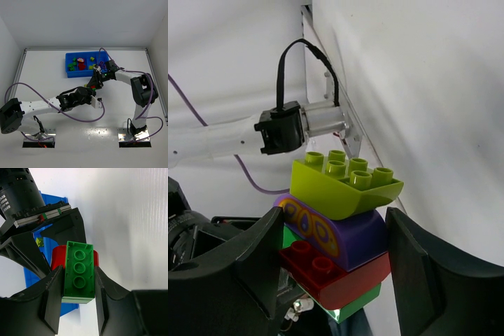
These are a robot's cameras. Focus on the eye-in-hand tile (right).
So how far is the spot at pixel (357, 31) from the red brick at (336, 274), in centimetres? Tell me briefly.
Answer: About 37.3 cm apart.
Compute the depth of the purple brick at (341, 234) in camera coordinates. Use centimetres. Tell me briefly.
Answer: Around 11.6 cm.
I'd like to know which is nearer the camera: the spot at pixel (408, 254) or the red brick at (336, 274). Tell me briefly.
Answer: It's the spot at pixel (408, 254).
